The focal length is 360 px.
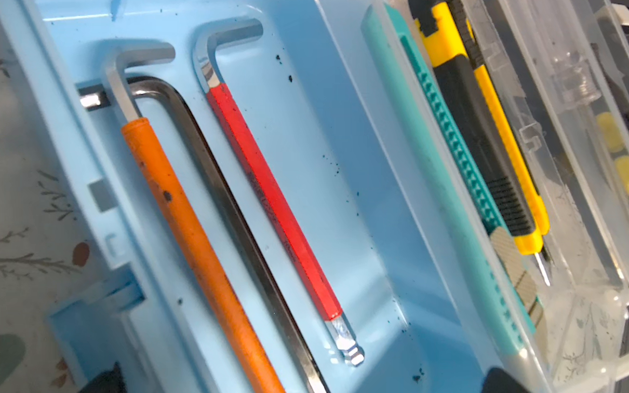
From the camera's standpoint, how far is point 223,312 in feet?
0.483

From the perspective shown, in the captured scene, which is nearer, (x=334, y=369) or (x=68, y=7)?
(x=68, y=7)

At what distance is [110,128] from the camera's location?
132 millimetres

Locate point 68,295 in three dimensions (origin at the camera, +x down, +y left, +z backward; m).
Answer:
(0.034, 0.091, -0.132)

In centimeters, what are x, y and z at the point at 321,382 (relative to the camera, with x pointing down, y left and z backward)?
(8.3, -0.3, -17.8)

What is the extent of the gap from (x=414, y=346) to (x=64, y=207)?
20.0cm

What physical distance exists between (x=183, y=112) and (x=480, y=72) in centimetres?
14.5

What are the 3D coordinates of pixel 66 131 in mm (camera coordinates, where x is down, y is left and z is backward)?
(-13, 55, -77)

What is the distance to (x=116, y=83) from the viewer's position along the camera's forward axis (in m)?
0.132

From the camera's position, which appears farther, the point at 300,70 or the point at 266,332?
the point at 300,70

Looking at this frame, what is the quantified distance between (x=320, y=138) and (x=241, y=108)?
0.052 meters

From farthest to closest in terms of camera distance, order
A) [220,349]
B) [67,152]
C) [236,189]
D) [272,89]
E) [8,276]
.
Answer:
[272,89]
[236,189]
[220,349]
[8,276]
[67,152]

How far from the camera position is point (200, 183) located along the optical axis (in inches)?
6.55

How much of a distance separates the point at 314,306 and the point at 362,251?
4.5 centimetres

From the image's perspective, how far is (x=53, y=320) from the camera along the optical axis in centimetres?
12.7

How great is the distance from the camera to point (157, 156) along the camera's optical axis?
133mm

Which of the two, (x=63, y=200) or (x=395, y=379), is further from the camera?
(x=395, y=379)

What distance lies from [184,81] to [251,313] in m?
0.105

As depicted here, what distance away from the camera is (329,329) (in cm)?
19.4

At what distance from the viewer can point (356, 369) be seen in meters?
0.200

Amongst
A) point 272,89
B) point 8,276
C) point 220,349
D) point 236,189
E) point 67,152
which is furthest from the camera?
point 272,89

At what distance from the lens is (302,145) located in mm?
207

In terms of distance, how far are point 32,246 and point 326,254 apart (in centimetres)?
13.2
